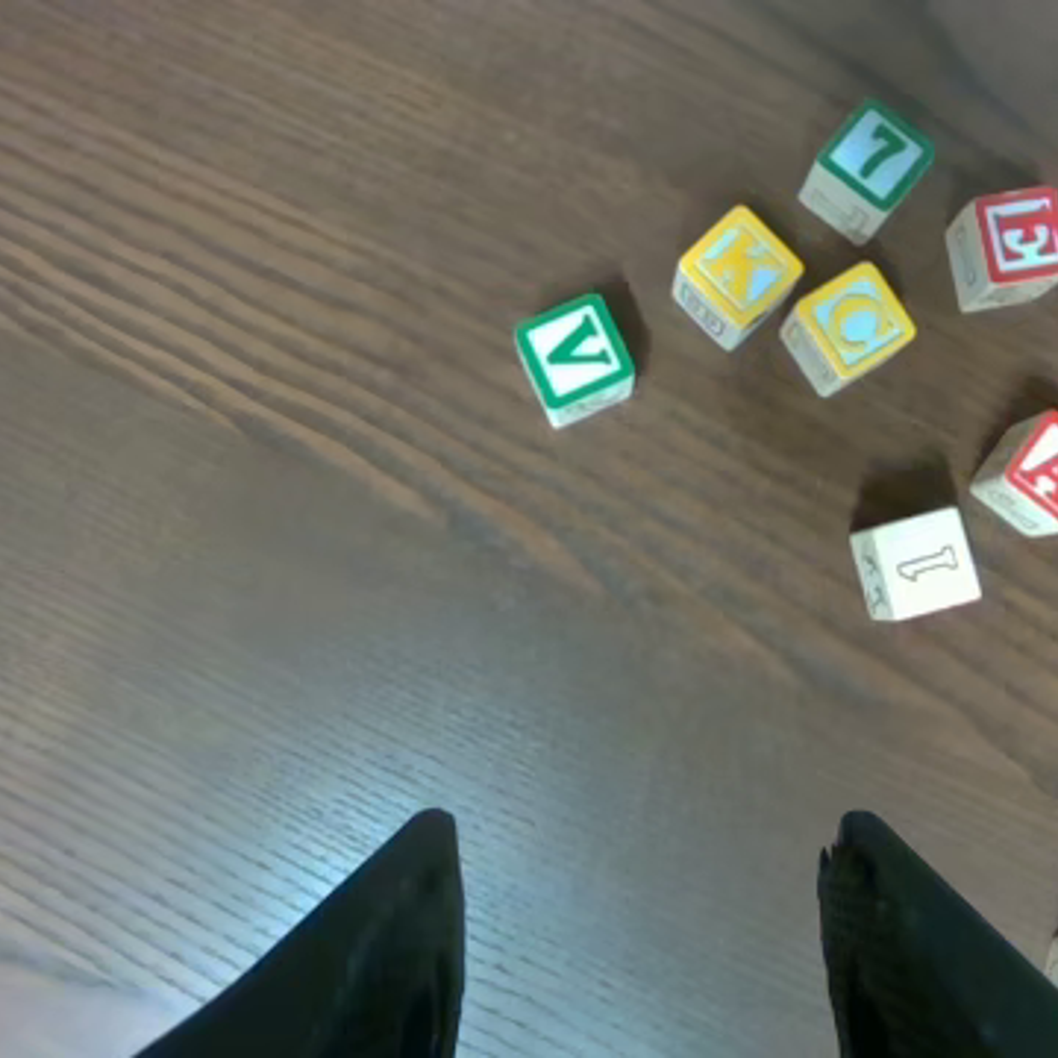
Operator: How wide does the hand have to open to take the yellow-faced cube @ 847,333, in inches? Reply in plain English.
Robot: A grasp on the yellow-faced cube @ 847,333 requires a jaw opening of about 1.4 inches.
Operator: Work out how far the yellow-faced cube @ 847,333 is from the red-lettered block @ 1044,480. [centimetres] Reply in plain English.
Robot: The red-lettered block @ 1044,480 lies at a distance from the yellow-faced cube @ 847,333 of about 7.8 centimetres.
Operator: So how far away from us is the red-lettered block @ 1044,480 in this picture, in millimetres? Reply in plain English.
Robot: The red-lettered block @ 1044,480 appears at a camera distance of 304 millimetres.
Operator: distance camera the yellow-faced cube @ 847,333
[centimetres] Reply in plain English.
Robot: The yellow-faced cube @ 847,333 sits 30.5 centimetres from the camera.
